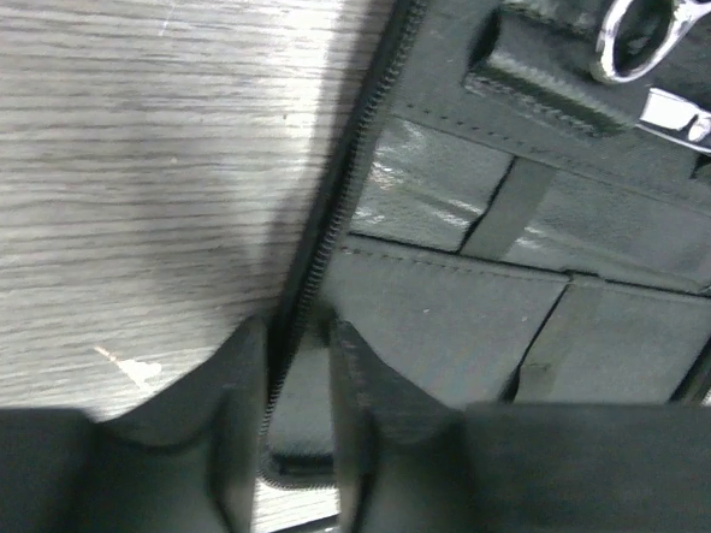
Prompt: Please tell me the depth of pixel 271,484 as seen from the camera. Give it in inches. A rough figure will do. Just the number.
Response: 7

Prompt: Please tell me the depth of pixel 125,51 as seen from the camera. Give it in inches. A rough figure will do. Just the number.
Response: 4

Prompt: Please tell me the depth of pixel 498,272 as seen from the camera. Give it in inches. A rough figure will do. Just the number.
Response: 7

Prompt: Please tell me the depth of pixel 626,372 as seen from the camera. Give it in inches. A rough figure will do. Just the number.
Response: 9

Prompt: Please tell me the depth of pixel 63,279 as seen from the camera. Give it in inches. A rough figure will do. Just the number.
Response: 5

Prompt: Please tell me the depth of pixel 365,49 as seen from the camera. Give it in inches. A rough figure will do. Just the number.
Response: 5

